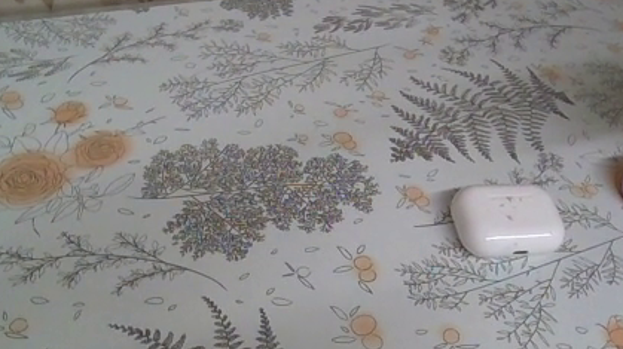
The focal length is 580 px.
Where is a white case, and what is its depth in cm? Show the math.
Pixel: (507, 217)
Endpoints: (454, 222), (562, 222)
Apparent size = 562 − 454 = 108 px
Physical size ≈ 5.9 cm
Depth = focal length × physical size / apparent size = 580 × 5.9 / 108 = 31.7 cm
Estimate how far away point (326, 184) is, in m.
0.336
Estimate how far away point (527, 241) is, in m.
0.306
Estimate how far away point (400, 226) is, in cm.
32.3
